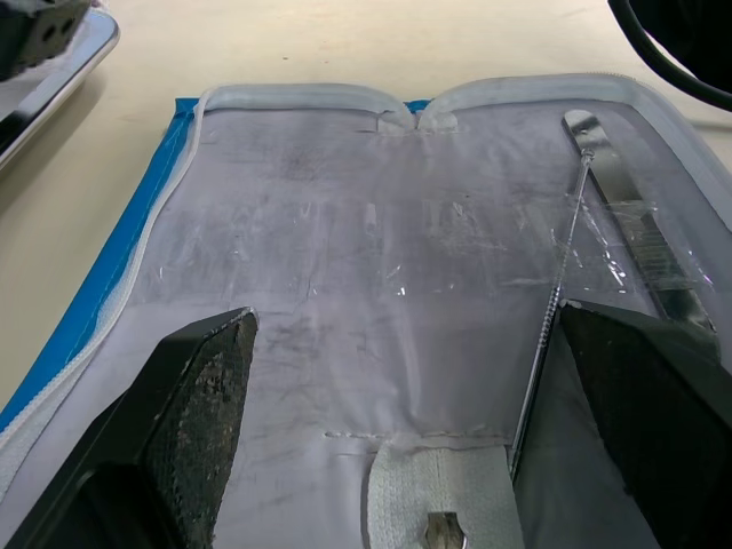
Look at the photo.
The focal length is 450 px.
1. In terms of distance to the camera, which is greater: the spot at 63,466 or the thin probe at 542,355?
The thin probe at 542,355
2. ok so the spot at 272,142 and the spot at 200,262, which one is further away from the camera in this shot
The spot at 272,142
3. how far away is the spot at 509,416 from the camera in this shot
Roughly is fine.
~0.09m
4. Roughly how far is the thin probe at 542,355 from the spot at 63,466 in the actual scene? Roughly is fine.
~0.09m
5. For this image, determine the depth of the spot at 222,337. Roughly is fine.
~0.08m
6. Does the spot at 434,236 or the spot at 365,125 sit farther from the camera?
The spot at 365,125
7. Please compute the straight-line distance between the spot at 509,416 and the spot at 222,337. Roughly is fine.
~0.06m
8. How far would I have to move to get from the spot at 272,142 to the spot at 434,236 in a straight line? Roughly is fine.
~0.07m
